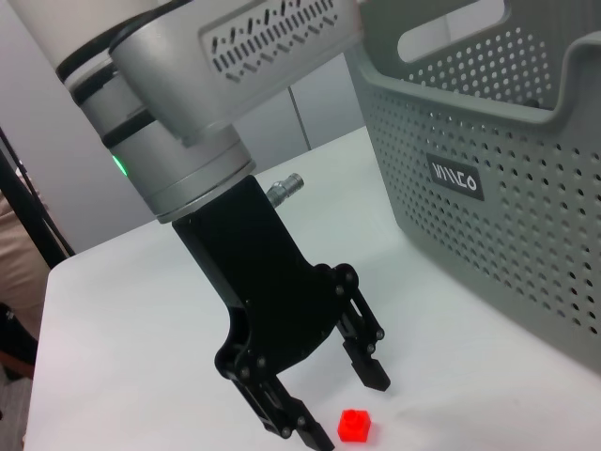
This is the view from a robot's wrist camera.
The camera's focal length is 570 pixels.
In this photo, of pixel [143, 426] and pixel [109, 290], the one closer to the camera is pixel [143, 426].
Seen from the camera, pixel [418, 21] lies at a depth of 49 cm.
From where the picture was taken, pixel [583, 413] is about 30 cm away.
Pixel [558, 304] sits 31 cm from the camera.
